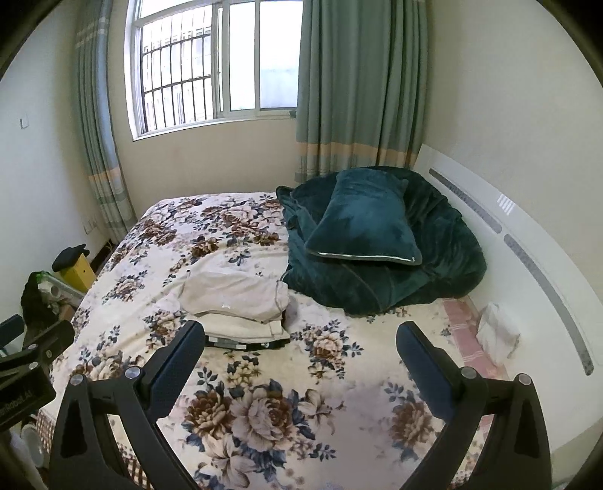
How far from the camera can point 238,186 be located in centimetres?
176.3

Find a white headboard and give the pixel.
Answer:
(528, 241)

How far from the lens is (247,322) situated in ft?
2.32

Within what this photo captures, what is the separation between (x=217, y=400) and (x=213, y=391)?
34mm

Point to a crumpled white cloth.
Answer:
[498,334]

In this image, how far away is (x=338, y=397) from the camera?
0.58 m

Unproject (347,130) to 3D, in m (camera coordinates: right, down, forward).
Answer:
(0.318, -0.799, 1.335)

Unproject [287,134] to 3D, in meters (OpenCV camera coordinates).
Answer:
(-0.074, -0.846, 1.498)

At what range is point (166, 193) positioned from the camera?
1832 millimetres

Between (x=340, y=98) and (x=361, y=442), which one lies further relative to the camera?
(x=340, y=98)

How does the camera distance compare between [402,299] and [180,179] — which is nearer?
[402,299]

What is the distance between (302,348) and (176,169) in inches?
69.28

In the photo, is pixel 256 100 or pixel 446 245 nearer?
pixel 446 245

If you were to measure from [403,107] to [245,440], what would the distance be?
6.033ft

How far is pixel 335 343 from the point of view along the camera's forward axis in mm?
723

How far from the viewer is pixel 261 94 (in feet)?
4.92

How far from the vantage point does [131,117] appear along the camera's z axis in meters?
1.39

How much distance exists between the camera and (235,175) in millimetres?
1711

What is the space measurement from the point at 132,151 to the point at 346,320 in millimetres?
2180
